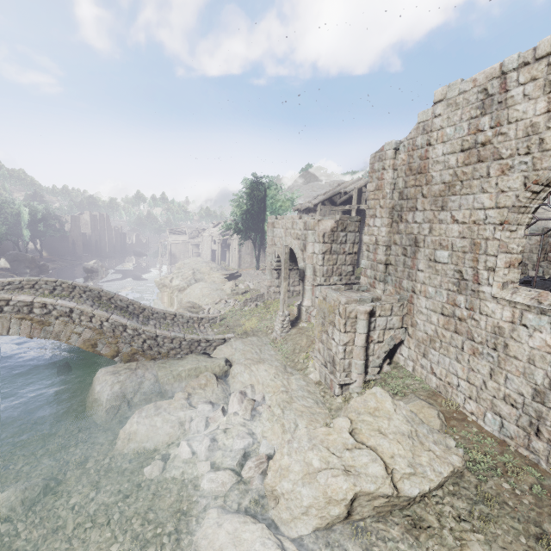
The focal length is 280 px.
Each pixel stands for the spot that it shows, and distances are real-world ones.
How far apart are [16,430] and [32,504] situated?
14.3ft

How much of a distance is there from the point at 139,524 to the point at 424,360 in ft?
31.5

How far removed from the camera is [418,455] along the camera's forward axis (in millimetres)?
5949

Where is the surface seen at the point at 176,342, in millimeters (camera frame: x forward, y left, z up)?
(14234, 5093, -3447)

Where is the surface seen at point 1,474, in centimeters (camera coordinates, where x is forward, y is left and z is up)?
(879, 875, -636)

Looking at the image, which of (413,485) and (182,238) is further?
(182,238)

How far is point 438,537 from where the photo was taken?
568 cm

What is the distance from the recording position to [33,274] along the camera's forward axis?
4416cm

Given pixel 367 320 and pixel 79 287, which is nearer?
pixel 367 320

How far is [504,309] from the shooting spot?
23.8 feet

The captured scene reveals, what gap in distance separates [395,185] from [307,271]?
680 cm

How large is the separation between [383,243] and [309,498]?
8535 millimetres

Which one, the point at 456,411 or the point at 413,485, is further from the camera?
the point at 456,411

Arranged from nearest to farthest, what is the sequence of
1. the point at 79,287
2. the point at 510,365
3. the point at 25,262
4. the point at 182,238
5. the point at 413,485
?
the point at 413,485
the point at 510,365
the point at 79,287
the point at 25,262
the point at 182,238

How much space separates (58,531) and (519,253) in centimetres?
1381

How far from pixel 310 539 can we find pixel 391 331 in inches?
261

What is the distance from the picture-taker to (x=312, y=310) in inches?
621

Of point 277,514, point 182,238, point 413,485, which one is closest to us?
point 413,485

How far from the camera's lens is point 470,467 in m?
6.82

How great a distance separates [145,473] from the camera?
333 inches

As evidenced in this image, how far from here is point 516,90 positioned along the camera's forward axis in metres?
6.82

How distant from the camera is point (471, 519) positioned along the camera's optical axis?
19.0 feet

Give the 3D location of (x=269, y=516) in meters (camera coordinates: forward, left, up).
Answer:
(6.71, 0.16, -5.88)
